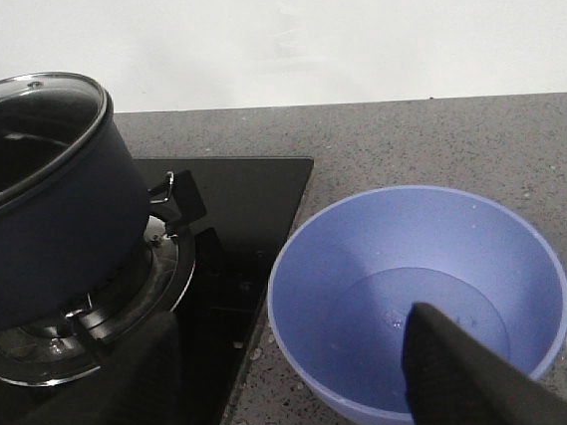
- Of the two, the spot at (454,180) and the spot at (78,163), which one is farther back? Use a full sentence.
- Of the spot at (454,180) and the spot at (78,163), the one sitting further away is the spot at (454,180).
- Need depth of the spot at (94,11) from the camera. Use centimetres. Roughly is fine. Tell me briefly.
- The spot at (94,11) is at a depth of 55 cm.
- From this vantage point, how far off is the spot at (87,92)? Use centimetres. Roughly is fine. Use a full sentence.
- From the lens, the spot at (87,92) is about 33 cm away.
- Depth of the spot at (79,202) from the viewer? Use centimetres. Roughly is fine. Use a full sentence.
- The picture puts the spot at (79,202) at a depth of 27 cm.
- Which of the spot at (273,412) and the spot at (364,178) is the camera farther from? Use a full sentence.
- For the spot at (273,412) versus the spot at (364,178), the deeper object is the spot at (364,178).
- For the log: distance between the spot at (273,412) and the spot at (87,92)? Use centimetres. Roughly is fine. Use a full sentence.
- In the real scene, the spot at (273,412) and the spot at (87,92) are separated by 24 cm, point to point.
